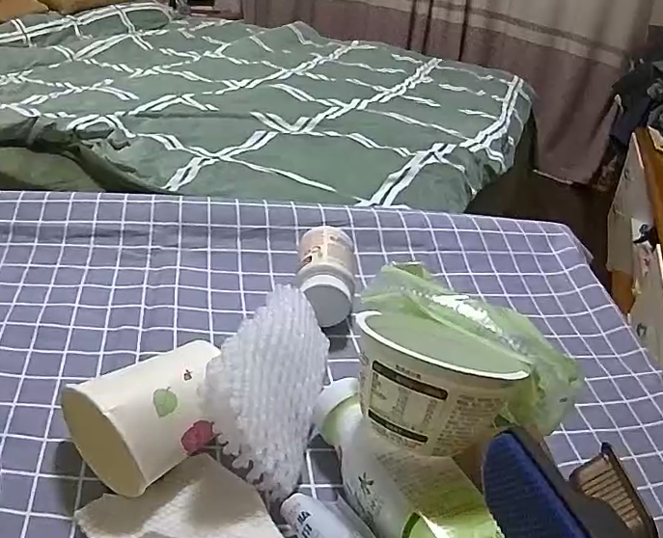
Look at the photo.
Prompt: Measured from the camera, is the spot at pixel (69, 282) farther than the spot at pixel (134, 530)?
Response: Yes

Prompt: Please tell me whether the spot at pixel (575, 184) or the spot at pixel (195, 25) is farther from the camera.
Response: spot at pixel (575, 184)

Prompt: Which sits closer to the camera, the spot at pixel (59, 183) or the spot at pixel (298, 111), in this frame?
Response: spot at pixel (59, 183)

Prompt: Checking: how far is the spot at pixel (369, 502) from my camera right now? Give it in cm. Leave out the unit.
Response: 28.1

